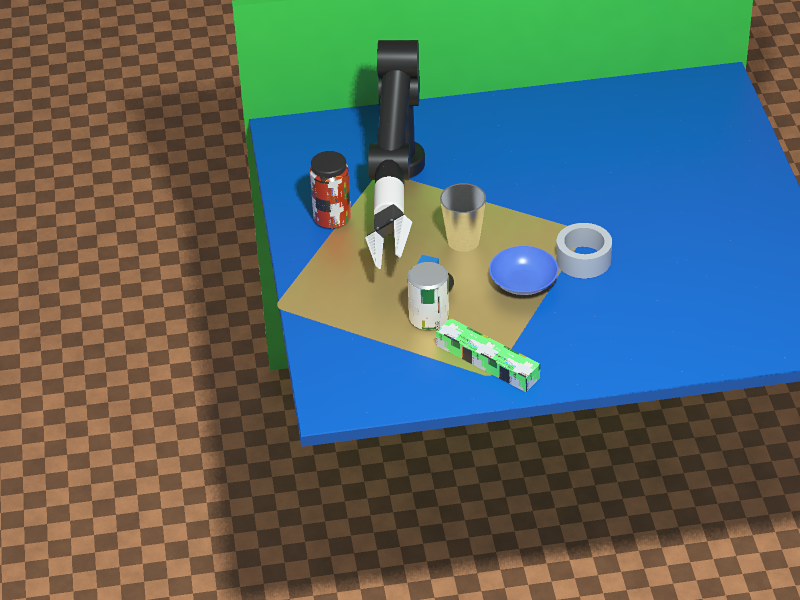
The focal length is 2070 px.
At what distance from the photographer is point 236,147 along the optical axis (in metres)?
5.41

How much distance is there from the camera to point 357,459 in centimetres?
458.4

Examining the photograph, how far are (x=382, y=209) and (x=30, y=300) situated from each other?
1404mm

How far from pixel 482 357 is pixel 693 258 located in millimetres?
503

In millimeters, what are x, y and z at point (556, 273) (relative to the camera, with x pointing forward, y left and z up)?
(3868, -292, 50)

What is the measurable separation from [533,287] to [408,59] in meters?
0.50

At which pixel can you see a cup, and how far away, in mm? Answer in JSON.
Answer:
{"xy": [463, 215], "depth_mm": 3892}

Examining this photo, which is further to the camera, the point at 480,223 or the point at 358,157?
the point at 358,157

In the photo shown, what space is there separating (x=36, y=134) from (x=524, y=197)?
1854 mm

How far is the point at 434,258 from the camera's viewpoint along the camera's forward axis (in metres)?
3.91

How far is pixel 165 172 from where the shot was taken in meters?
5.34

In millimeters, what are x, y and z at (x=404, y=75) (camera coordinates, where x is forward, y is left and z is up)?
(3969, -9, 430)

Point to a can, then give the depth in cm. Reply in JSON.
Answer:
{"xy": [428, 295], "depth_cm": 374.9}

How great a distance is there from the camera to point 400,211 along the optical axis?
389.7 centimetres

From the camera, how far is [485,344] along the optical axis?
3728 millimetres

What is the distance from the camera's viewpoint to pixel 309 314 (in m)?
3.85

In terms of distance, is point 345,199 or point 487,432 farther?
point 487,432

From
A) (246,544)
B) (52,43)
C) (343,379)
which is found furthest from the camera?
(52,43)

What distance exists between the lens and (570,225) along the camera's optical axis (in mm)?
3944
